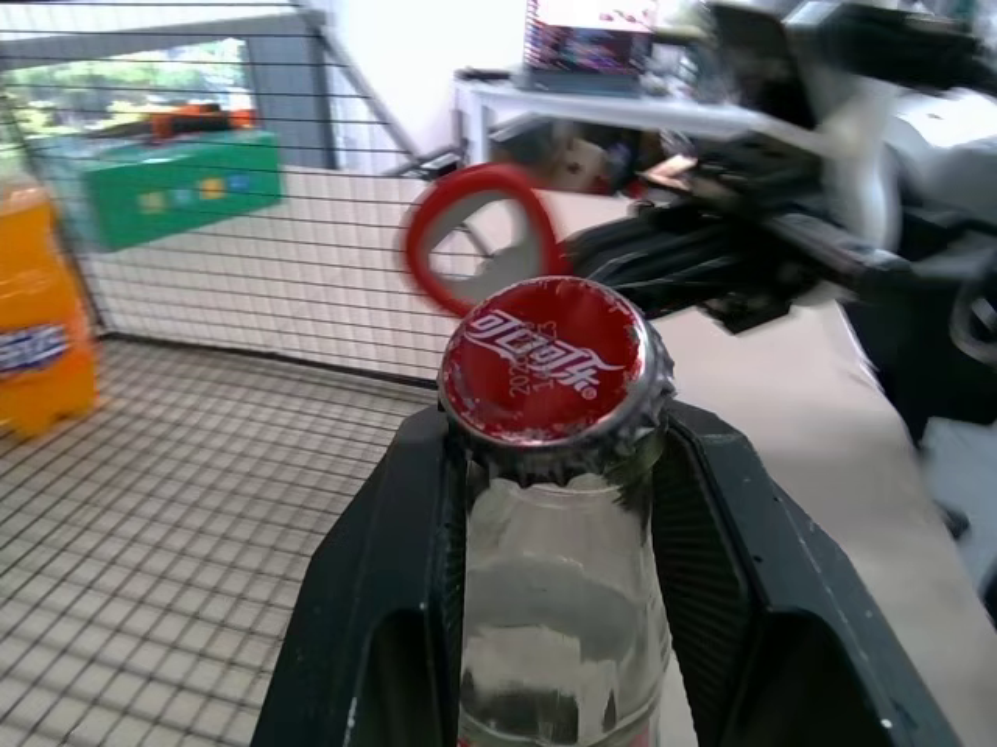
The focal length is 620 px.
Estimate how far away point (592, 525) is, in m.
0.085
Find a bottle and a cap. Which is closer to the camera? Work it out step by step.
Bottle: pixel (47, 354), depth ≈ 30.0 cm
Cap: pixel (555, 372), depth ≈ 8.3 cm
Comparison: 8.3 < 30.0
Closer to the camera: cap
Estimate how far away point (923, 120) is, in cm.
21.2
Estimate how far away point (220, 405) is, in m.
0.345
